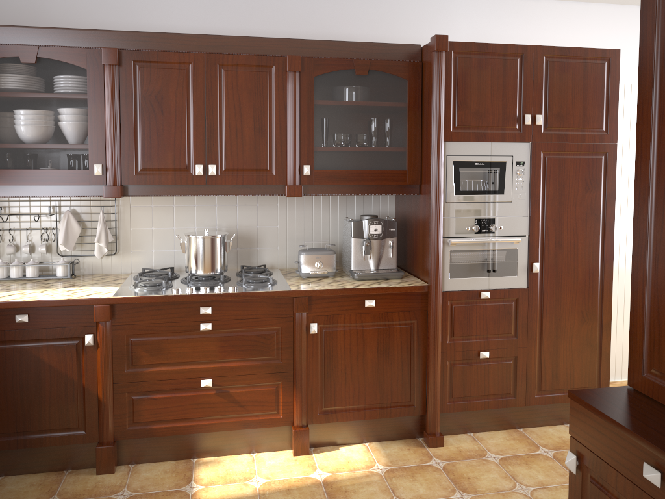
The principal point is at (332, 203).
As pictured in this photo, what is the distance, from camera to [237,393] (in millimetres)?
2750

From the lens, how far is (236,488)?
2.50 meters

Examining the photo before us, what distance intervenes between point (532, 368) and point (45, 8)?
3.20 metres

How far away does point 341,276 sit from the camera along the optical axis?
309 cm

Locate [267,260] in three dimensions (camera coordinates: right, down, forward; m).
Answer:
(-0.38, 0.33, 3.32)

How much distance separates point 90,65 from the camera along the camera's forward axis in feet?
8.68

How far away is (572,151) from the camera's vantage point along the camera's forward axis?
9.91 feet

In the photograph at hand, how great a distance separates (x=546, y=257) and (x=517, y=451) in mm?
981

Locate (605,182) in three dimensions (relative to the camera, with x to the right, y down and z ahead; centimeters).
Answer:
(146, -11, 308)

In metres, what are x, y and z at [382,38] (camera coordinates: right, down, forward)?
(0.29, -0.97, 3.38)

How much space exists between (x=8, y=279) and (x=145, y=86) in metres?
1.24

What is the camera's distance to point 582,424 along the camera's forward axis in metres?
1.50

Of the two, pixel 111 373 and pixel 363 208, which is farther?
pixel 363 208

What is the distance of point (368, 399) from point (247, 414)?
1.98ft

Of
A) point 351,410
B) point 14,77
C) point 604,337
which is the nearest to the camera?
point 14,77

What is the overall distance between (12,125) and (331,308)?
170 centimetres

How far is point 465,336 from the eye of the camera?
2.97 metres

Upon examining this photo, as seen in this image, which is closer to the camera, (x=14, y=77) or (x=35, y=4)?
(x=14, y=77)

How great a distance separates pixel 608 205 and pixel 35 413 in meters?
3.01

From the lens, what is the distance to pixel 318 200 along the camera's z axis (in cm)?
336

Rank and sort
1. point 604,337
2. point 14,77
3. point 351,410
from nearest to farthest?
point 14,77 → point 351,410 → point 604,337

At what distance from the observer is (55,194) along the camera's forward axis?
2.67 m

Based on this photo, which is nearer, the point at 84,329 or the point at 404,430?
the point at 84,329
